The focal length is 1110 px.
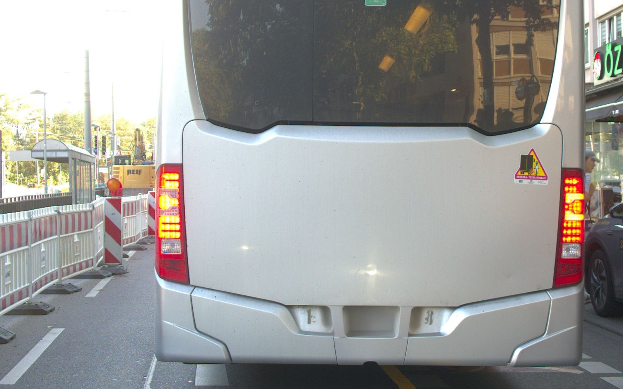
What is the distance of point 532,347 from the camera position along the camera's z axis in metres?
6.27

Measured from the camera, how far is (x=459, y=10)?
624 centimetres

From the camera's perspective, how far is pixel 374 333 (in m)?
6.29

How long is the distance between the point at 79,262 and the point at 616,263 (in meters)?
7.21

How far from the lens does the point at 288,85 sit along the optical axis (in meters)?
6.25

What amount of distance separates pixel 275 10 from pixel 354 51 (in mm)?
505

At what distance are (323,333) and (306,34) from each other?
1685 mm

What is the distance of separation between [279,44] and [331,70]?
325 millimetres

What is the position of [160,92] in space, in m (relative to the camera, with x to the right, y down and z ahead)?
(-0.84, -0.55, 6.28)

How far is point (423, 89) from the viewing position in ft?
20.5

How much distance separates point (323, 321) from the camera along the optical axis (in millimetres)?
6293

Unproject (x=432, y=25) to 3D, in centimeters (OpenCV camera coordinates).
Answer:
(69, -93, 627)

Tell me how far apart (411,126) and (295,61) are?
0.75 meters

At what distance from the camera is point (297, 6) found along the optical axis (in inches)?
248

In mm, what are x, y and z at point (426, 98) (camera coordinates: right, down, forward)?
(660, -516, 6257)

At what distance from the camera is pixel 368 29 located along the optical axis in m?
6.28

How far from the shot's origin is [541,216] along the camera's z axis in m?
6.28

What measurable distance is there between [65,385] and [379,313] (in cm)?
282
